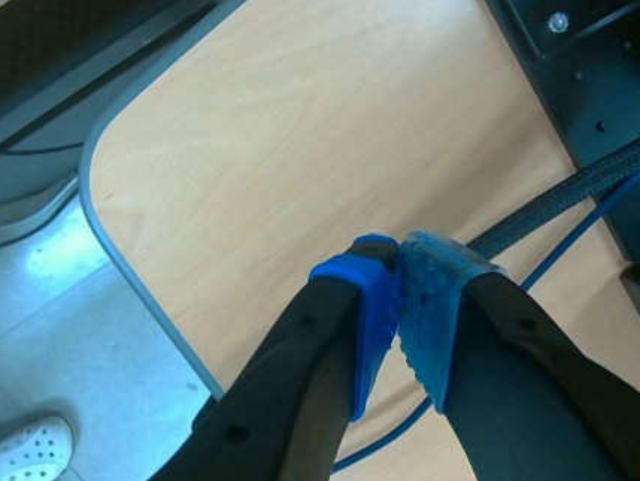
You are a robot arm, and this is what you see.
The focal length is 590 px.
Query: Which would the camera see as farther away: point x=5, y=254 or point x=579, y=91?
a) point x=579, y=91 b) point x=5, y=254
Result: b
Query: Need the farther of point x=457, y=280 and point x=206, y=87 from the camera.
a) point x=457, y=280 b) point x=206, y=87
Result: b
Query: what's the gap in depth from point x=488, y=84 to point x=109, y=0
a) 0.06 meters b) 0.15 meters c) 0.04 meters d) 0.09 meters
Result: b
